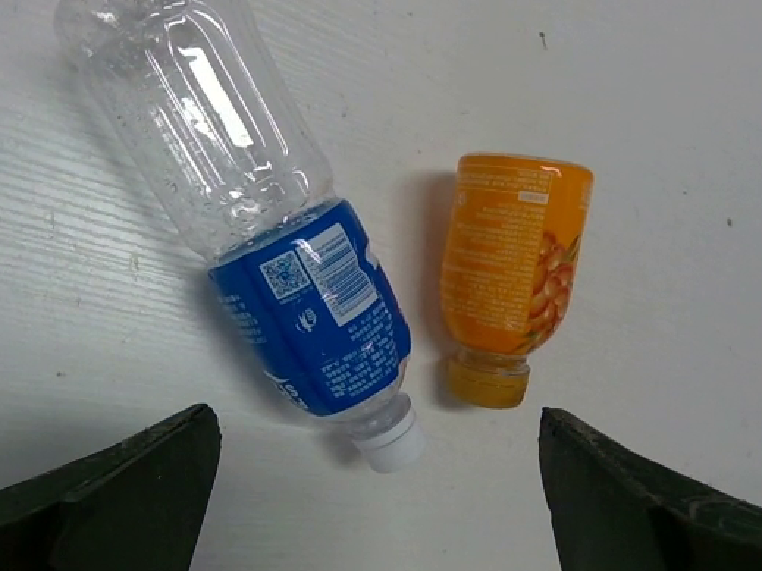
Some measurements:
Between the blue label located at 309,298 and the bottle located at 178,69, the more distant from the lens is the bottle.
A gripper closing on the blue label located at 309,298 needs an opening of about 57 millimetres.
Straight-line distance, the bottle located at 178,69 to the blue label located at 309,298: 119 millimetres.
